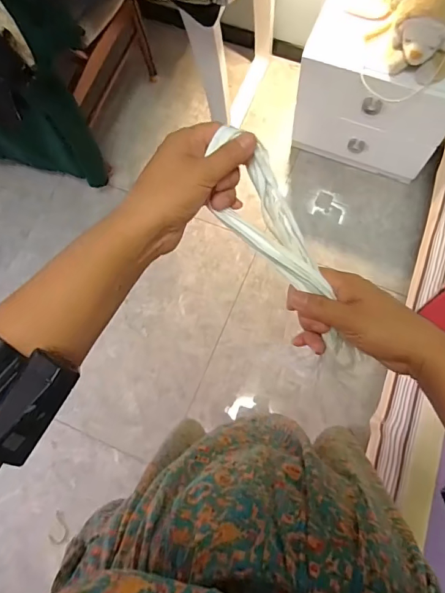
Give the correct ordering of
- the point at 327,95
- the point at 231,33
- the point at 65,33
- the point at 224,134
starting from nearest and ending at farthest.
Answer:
the point at 224,134 < the point at 65,33 < the point at 327,95 < the point at 231,33

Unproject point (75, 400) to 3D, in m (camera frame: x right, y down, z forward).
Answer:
(-0.477, 0.334, 1.431)

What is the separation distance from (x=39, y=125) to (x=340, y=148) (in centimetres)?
94.9

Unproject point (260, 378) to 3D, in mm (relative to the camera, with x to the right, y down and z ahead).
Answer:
(126, 261, 1401)

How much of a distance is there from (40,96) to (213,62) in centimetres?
47.7

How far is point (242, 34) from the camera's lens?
5.218 feet

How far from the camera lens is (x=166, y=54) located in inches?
63.93

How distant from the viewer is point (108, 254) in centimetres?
31.2

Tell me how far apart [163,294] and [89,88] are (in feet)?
2.289

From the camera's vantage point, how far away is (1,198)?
164.6 centimetres

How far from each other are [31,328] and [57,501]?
3.903ft

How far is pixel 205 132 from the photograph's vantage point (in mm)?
341

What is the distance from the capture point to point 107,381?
1.437 meters

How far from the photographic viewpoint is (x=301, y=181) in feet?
4.934

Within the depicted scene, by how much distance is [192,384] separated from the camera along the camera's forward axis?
139.4 centimetres

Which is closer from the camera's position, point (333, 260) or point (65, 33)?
point (65, 33)

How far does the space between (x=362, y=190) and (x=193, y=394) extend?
93.4 centimetres

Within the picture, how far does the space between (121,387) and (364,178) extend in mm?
1134

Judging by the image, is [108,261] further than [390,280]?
No

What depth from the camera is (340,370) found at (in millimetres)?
1382

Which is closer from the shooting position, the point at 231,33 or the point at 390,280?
the point at 390,280

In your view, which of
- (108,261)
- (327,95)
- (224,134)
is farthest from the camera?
(327,95)

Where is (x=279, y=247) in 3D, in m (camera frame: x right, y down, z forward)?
(0.051, -0.045, 0.374)
